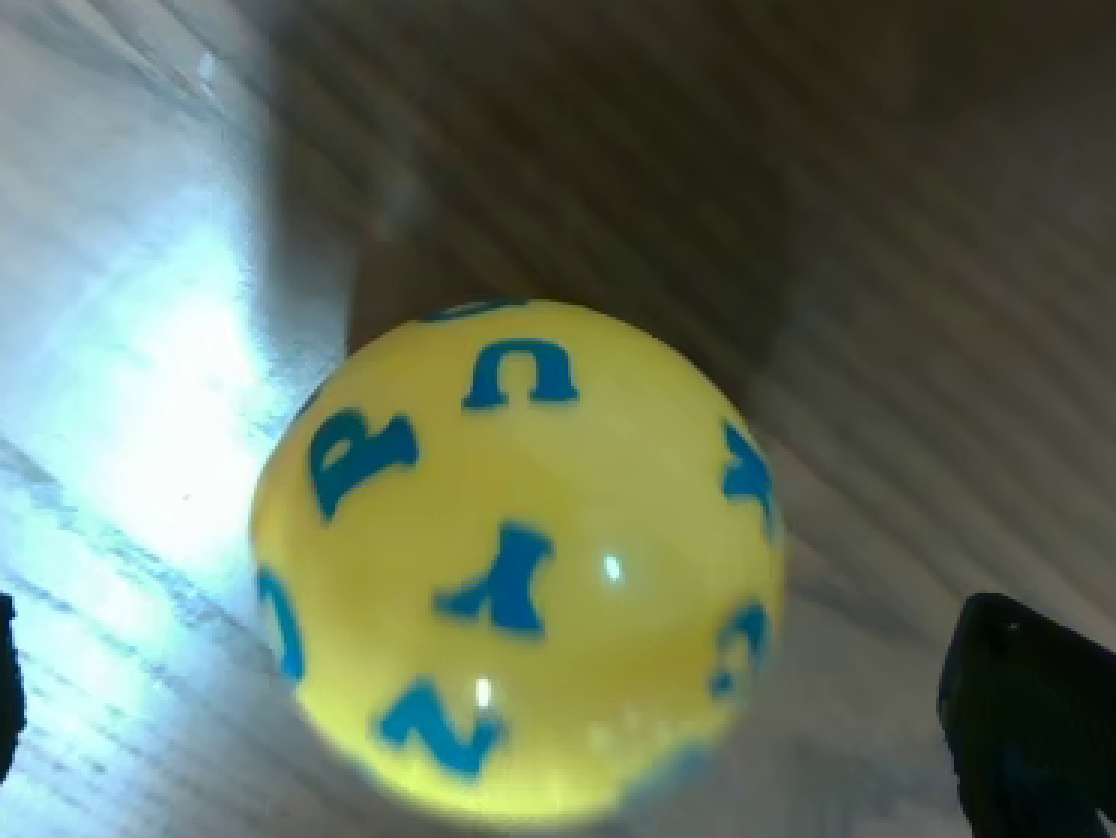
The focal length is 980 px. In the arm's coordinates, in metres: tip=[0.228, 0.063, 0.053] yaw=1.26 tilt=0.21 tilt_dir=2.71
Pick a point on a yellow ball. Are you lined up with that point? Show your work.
Yellow ball: pixel (516, 570)
Spot straight below the gripper: (456, 641)
Gap right in the picture: about 0.006 m
Gap up in the picture: about 0.007 m
Picture right, in the arm's axes = (cos(yaw), sin(yaw)) = (cos(1.26), sin(1.26)) = (0.306, 0.952)
Picture up, in the arm's axes = (-sin(yaw), cos(yaw)) = (-0.952, 0.306)
Move = gap right * picture right + gap up * picture up = 0.006 * (0.306, 0.952) + 0.007 * (-0.952, 0.306) = (-0.005, 0.008) m
Goal = tip + move = (0.228, 0.063) + (-0.005, 0.008) = (0.223, 0.071) m
Distance to move = sqrt((-0.005)^2 + 0.008^2) = 0.009 m
Lined up (within 0.02 m)? 0.009 < 0.02, so yes
